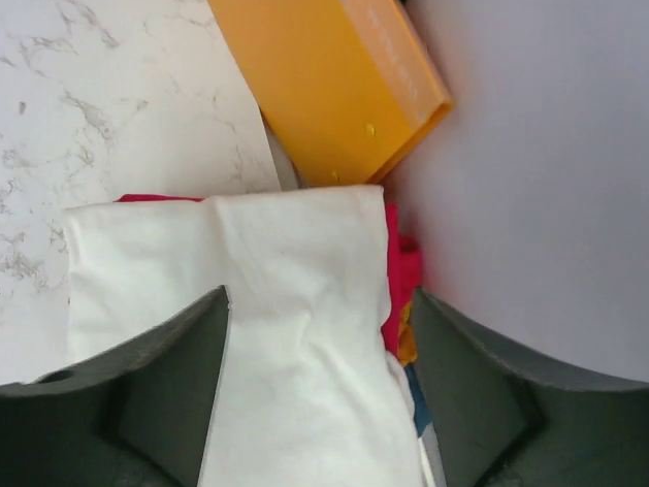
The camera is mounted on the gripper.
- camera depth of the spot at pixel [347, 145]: 29 centimeters
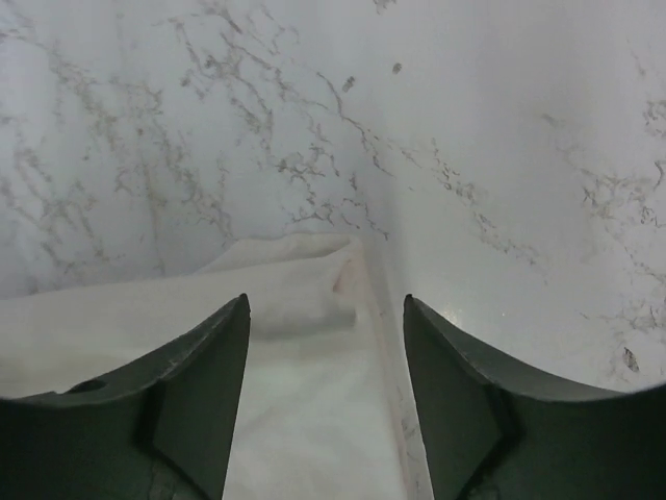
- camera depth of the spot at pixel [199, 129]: 23 centimeters
